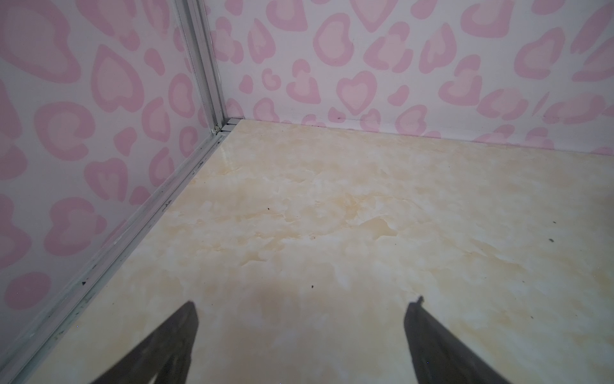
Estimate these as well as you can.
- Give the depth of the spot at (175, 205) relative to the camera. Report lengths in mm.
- 279 millimetres
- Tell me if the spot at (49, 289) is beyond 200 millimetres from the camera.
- Yes
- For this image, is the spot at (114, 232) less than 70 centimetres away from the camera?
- Yes
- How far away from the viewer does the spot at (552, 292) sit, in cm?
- 20.2 centimetres
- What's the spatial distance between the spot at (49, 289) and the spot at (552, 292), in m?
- 0.515 metres
